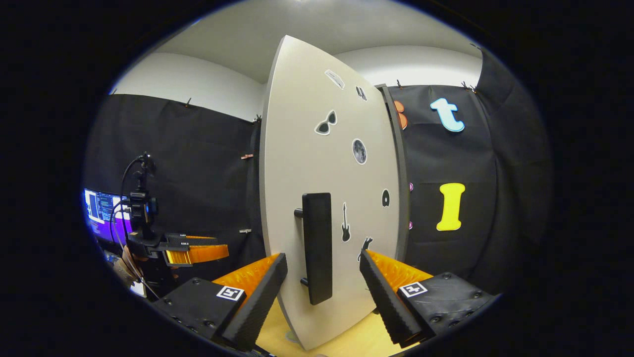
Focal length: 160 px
Input: What's the distance to the cabinet door located at (322,163) from the camera position? I need it in cm. Digits only.
Output: 18.7
Input: The surface at (400,180) vs the surface at (211,156), which is nearer the lens?
Output: surface at (400,180)
Input: The surface at (429,245) and the surface at (341,239): which is further from the camera?
Output: surface at (429,245)
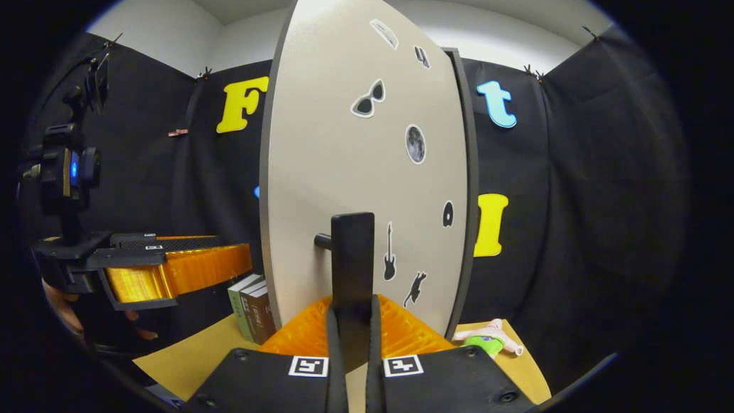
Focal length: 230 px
Input: What's the distance to the soft toy located at (487,341) from the camera position? I need it in cm. Digits only.
Output: 50.7
Input: The cabinet door located at (352,167) vs the door handle located at (352,252), which is nearer the lens?
Output: door handle
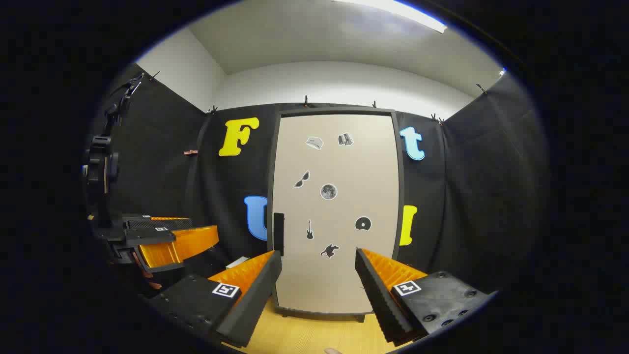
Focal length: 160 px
Input: What's the distance to the dark vertical handle located at (279,233) from the camera position? I need it in cm. Digits only.
Output: 39.9
Input: The surface at (261,76) vs the surface at (325,171), which is nearer the lens?
Output: surface at (325,171)
